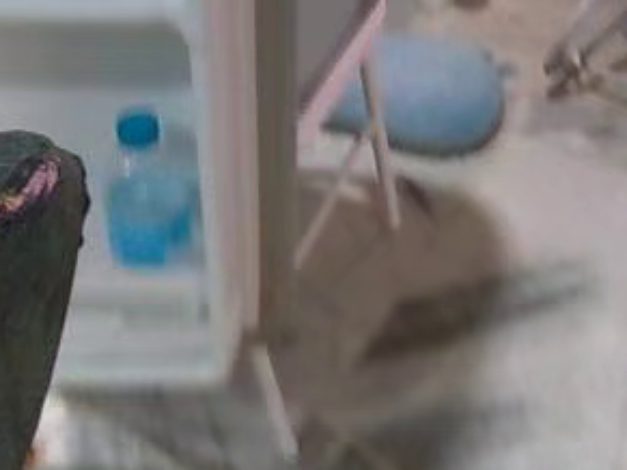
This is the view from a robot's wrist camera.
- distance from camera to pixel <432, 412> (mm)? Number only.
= 1077
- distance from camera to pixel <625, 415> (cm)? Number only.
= 108.8
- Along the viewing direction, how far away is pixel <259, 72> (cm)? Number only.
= 60.8
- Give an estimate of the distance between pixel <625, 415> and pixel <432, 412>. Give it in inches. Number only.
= 9.3
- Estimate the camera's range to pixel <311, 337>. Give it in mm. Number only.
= 1144
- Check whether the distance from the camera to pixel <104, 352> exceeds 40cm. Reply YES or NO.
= YES
